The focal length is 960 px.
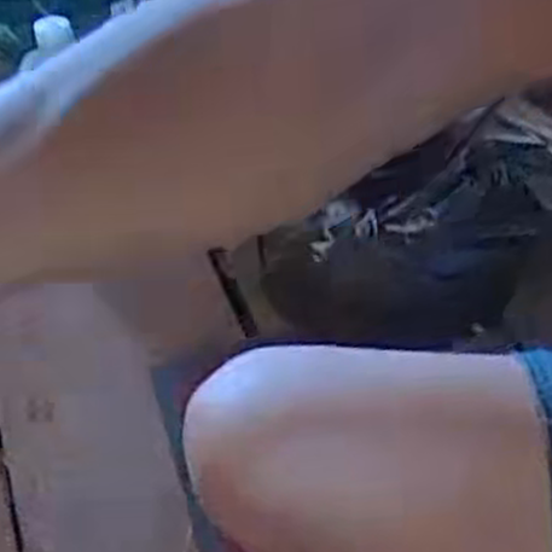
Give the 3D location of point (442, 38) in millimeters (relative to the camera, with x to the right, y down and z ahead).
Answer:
(51, -74, 307)

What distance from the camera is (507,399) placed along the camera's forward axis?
1.581ft

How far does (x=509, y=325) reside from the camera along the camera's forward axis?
1.087 m

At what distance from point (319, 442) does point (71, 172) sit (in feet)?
0.793

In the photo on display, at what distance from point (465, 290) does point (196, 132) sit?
81.8 cm

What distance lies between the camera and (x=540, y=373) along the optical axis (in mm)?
493

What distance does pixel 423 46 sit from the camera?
1.008ft

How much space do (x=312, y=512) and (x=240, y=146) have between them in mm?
235

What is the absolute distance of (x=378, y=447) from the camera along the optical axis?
478mm

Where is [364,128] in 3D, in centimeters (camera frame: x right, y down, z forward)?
(2.8, -4.8, 31.7)

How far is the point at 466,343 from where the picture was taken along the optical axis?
1.093 meters

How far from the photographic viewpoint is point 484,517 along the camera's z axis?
47.4cm

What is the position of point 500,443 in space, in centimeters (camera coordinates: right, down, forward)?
(10.9, 8.2, 47.2)

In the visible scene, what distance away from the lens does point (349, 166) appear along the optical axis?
323mm

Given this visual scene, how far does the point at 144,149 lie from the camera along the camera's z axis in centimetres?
29.2

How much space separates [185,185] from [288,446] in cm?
20.8
